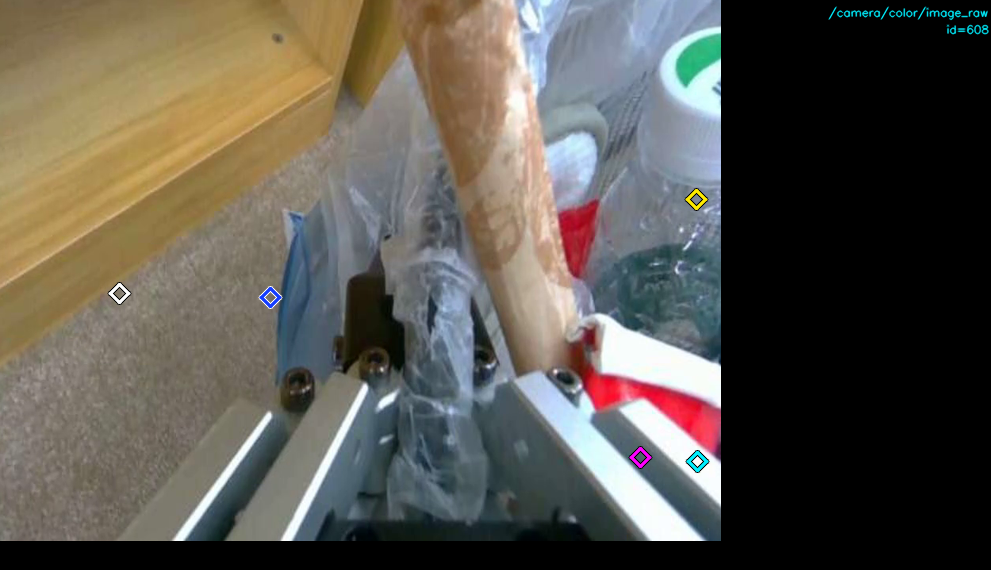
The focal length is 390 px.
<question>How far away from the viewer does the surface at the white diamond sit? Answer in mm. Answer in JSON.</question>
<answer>{"estimate_mm": 408}</answer>
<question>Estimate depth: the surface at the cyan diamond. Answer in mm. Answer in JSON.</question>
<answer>{"estimate_mm": 66}</answer>
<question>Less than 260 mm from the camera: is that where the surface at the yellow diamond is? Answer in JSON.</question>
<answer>{"estimate": true}</answer>
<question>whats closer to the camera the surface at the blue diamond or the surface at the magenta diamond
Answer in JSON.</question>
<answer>{"estimate": "surface at the magenta diamond"}</answer>
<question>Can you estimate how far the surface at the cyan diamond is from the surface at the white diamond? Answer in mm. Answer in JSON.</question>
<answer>{"estimate_mm": 464}</answer>
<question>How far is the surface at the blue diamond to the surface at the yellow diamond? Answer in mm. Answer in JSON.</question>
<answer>{"estimate_mm": 402}</answer>
